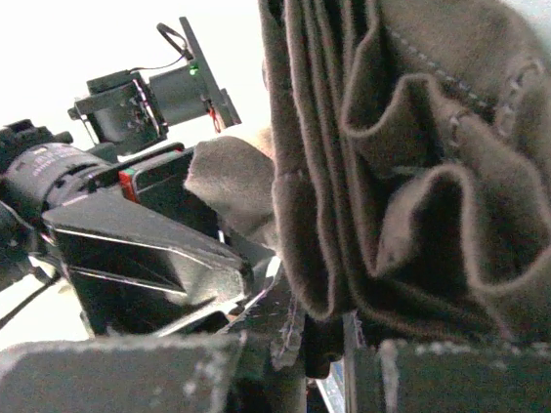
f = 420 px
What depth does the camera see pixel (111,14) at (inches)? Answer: ~31.0 inches.
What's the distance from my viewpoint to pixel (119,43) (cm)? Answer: ~80.9 centimetres.
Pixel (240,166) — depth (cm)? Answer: ~15.9 centimetres.
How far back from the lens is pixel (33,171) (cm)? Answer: ~25.6 centimetres.
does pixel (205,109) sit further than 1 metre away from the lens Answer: No.
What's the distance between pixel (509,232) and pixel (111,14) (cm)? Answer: ~85.1 centimetres.
